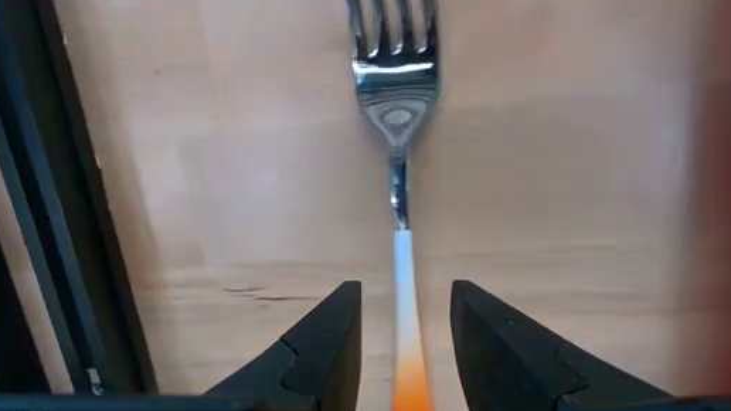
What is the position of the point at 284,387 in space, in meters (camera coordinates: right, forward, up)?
(-0.010, 0.058, -0.023)

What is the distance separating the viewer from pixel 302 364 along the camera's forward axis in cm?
6.5

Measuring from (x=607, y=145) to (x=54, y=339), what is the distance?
215 millimetres

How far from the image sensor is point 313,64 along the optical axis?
142 mm

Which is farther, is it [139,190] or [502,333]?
[139,190]

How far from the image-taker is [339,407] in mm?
70

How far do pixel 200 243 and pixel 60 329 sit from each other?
2.50 inches

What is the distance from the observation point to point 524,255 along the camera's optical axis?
14.5 centimetres

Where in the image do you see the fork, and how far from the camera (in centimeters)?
(397, 149), 14.4 centimeters

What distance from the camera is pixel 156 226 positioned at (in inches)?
6.60

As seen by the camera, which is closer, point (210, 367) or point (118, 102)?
point (118, 102)

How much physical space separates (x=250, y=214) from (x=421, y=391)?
3.49 inches

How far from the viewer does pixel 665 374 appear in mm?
146

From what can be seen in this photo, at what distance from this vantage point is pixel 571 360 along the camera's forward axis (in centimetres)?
6.7

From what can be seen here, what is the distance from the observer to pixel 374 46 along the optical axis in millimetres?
137

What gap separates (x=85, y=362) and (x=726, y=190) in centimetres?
22.4

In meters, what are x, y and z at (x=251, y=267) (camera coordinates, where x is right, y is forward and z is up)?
(-0.041, 0.165, -0.022)

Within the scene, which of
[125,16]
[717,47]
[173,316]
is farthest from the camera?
[173,316]
